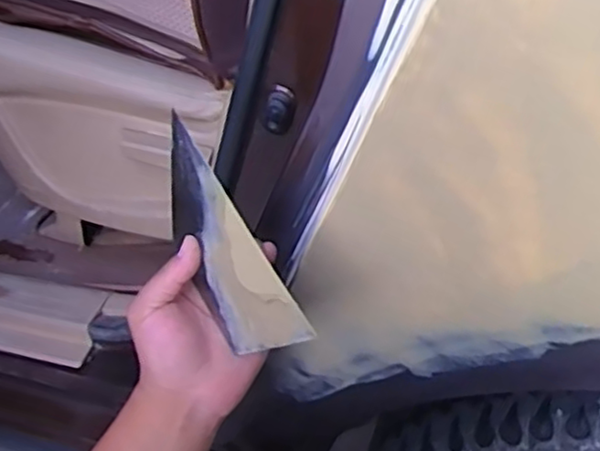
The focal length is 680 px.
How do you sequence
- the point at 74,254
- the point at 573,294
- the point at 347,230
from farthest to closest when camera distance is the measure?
the point at 74,254, the point at 347,230, the point at 573,294

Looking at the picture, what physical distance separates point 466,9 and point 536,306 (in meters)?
0.18

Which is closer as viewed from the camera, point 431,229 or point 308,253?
point 431,229

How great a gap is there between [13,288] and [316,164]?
2.101 ft

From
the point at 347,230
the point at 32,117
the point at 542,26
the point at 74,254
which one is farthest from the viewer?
the point at 74,254

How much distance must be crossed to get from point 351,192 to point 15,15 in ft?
2.12

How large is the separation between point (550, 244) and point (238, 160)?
31.0 centimetres

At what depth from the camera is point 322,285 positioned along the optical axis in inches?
19.16

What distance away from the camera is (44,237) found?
3.517ft

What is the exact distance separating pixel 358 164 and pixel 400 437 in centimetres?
35.1

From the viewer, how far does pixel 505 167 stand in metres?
0.38

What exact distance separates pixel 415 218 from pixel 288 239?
11.1 cm

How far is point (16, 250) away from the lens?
3.539 ft

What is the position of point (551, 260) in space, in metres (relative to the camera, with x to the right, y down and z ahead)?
(0.149, 0.020, 0.399)

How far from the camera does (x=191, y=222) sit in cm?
48.1

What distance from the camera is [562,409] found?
54.2 cm

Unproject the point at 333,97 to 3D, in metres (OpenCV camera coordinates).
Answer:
(0.021, -0.082, 0.436)

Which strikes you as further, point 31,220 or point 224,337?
point 31,220

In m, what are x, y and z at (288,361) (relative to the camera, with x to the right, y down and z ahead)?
(-0.009, 0.110, 0.544)

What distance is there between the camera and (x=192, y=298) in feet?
1.69

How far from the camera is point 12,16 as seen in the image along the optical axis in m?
0.87

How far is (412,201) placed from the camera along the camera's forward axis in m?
0.42

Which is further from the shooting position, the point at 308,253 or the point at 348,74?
the point at 308,253
